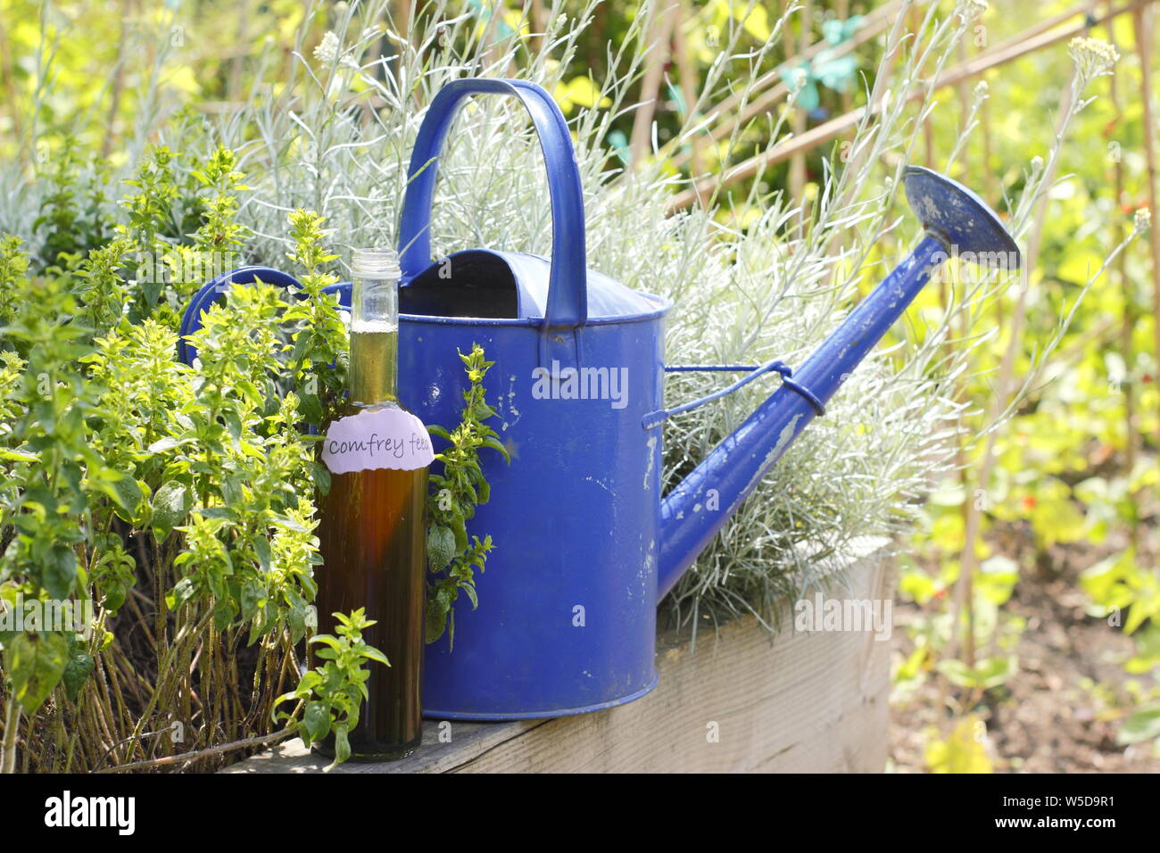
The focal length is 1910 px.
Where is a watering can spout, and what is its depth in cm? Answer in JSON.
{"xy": [824, 368], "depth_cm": 125.9}
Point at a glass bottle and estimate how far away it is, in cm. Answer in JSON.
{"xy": [378, 531], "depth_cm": 105.4}
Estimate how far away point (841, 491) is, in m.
1.397
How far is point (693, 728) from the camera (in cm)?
134.0
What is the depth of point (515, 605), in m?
1.126
